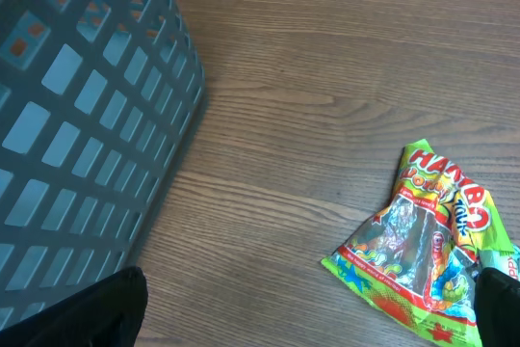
> In the wrist camera, up or down from the end effector centerline, how far is the grey basket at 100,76? Answer in mm.
42 mm up.
> Tell me whether the jaws would still fall short of the grey basket once pushed 300 mm along their axis. (yes/no)
No.
> The grey basket, relative to the gripper: left side or right side?
Left.
> how far the candy bag at 404,261 from gripper fingers
Answer in mm.
195 mm.
